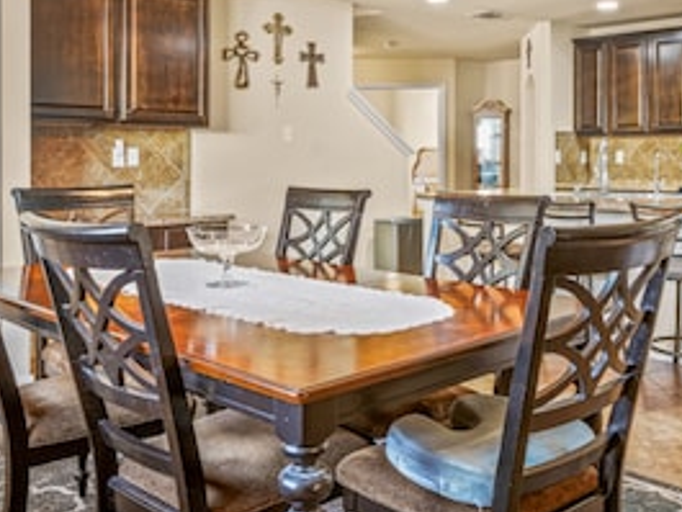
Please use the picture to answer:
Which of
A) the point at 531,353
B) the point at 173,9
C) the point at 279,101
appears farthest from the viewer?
the point at 279,101

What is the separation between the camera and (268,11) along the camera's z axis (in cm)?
549

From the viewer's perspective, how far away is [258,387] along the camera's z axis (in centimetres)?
149

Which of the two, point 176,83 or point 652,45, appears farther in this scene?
point 652,45

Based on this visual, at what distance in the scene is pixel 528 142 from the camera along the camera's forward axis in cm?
718

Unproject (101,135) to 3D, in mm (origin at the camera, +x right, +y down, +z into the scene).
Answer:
(-1388, -734, 4805)

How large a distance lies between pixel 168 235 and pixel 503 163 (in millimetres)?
5771

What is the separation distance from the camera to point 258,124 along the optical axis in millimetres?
5525

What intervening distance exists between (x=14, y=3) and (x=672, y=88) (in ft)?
15.8

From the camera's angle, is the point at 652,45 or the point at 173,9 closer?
the point at 173,9

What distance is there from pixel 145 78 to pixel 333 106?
5.56 feet

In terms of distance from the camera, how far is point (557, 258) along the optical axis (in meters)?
1.33

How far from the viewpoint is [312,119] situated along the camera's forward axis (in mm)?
5776

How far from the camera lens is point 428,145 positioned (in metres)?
10.4

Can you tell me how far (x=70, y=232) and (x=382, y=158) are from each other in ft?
15.4

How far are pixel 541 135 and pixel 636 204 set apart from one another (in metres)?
3.34

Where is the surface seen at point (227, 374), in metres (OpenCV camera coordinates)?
(-0.20, 0.21, 1.57)

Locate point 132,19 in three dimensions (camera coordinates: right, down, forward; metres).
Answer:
(-1.15, -1.34, 4.45)

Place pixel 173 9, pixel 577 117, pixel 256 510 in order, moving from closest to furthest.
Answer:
1. pixel 256 510
2. pixel 173 9
3. pixel 577 117

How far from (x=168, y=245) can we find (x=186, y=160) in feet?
3.17

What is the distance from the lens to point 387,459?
1.78m

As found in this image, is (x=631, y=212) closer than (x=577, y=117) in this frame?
Yes

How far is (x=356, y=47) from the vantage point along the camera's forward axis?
8386mm
